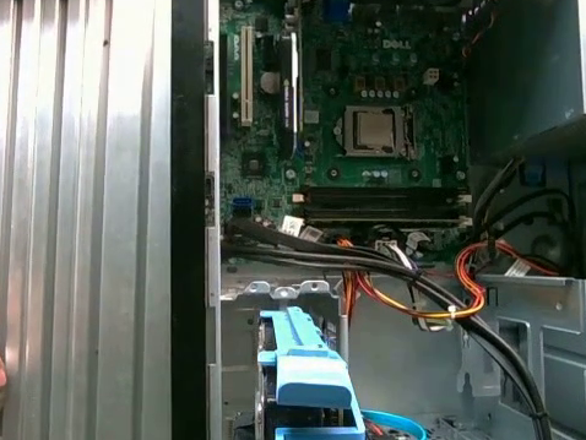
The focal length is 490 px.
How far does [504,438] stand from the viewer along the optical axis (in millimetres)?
391

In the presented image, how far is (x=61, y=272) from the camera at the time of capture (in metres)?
0.42

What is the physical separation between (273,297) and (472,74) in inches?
12.11

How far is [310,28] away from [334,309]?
27.7 cm

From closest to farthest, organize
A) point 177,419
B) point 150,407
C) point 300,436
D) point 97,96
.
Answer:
point 300,436 < point 177,419 < point 150,407 < point 97,96

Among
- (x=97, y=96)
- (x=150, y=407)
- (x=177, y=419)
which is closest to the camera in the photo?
(x=177, y=419)

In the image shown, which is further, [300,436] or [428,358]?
[428,358]

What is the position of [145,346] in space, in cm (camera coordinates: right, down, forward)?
(-13.0, 11.1, 41.7)

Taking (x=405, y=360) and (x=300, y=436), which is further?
(x=405, y=360)

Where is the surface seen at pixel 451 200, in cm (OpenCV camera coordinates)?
(14.1, -1.7, 43.9)

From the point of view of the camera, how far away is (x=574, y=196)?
0.46 m

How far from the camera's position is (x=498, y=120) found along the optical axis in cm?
41.8

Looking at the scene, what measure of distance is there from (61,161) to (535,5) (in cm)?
40.4

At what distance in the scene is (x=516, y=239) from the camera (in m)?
0.46

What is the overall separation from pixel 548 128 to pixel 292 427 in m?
0.32

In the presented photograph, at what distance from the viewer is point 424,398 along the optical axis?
17.56 inches

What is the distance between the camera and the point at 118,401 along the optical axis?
0.41 metres

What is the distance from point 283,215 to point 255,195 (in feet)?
0.10

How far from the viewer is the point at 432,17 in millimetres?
459

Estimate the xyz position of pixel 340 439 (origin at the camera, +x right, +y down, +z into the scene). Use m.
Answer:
(0.011, 0.051, 0.110)

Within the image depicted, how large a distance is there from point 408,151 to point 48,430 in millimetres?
401

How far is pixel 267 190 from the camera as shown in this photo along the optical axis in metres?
0.43

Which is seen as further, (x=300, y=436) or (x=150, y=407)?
(x=150, y=407)
